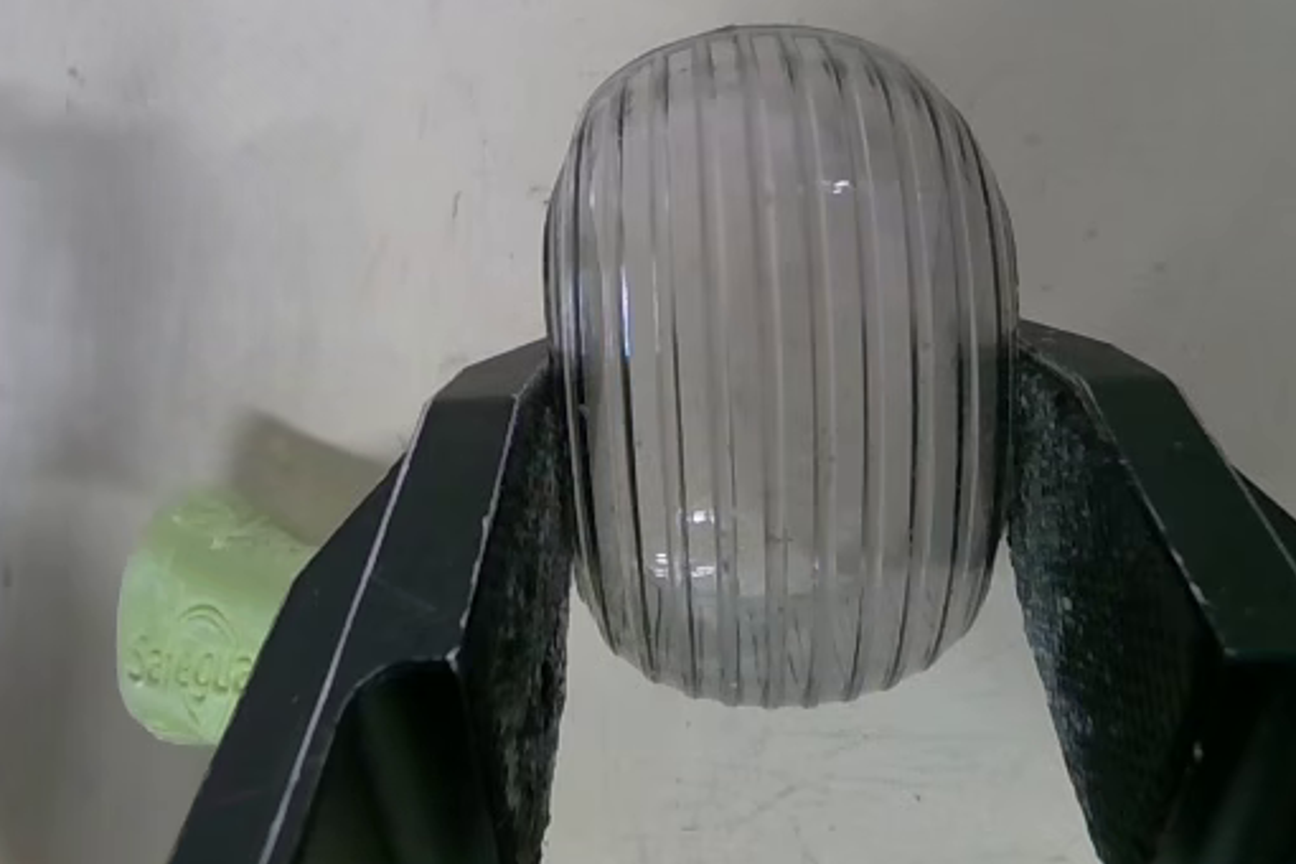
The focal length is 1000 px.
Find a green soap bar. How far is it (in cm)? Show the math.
Pixel: (209, 570)
Endpoints: (138, 721), (245, 507)
Apparent size = sqrt((245 - 138)**2 + (721 - 507)**2) = 239 px
True size ~ 4.4 cm
Distance from the camera = focal length * true size / apparent size = 1000 * 4.4 / 239 = 18.4 cm
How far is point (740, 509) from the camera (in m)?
0.082
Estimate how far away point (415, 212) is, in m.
0.186
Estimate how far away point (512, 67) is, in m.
0.174
